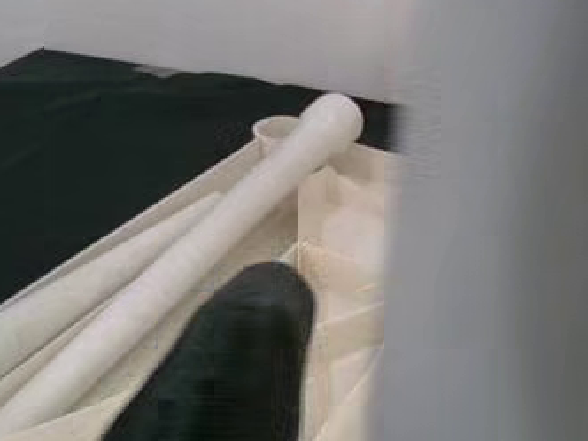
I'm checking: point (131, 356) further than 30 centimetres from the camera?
Yes

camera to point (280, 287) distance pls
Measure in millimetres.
95 millimetres.

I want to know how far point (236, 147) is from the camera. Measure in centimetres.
Depth: 72.1 centimetres.

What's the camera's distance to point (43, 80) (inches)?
33.4 inches, roughly.

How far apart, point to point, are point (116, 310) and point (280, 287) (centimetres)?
It comes to 39.6 centimetres.

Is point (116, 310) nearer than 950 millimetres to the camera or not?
Yes

